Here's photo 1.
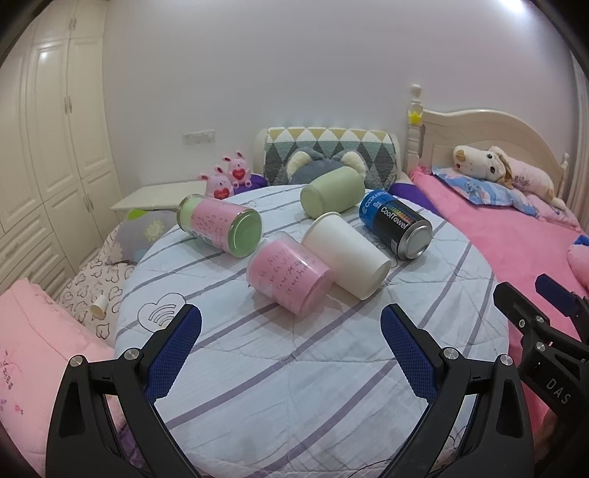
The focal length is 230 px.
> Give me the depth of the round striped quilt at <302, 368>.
approx. 16.9 cm
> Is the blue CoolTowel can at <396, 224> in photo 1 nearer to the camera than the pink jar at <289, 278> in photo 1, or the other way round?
the pink jar
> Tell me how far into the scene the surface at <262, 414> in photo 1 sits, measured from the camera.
approx. 13.3 cm
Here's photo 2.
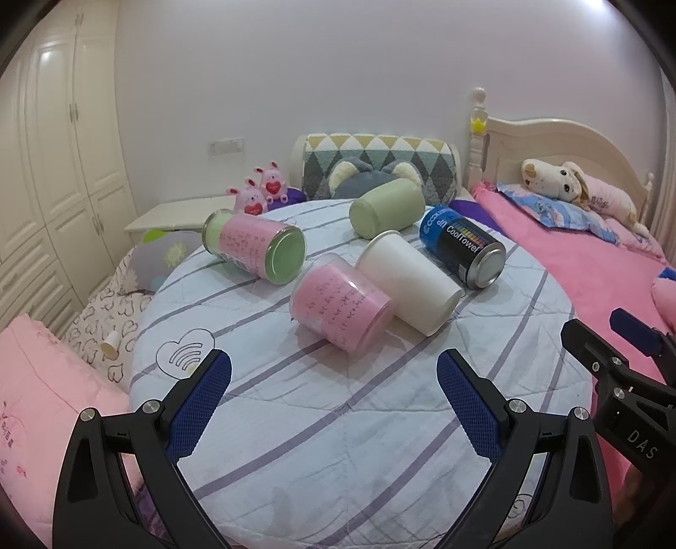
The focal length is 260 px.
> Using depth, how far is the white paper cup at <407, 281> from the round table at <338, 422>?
approx. 12.5 cm
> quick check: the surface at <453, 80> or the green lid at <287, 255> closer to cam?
the green lid at <287, 255>
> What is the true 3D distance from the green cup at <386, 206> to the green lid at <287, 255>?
approx. 16.2 cm
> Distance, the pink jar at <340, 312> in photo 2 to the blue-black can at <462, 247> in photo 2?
approx. 17.0 cm
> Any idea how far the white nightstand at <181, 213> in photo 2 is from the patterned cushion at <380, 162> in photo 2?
approx. 106.4 cm
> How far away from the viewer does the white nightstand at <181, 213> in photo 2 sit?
approx. 123.6 cm
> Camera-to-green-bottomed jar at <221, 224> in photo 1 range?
approx. 27.6 cm
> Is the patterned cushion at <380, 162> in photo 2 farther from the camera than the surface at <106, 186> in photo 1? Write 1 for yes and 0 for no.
0
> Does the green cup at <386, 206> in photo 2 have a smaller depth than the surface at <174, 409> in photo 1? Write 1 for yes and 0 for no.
0
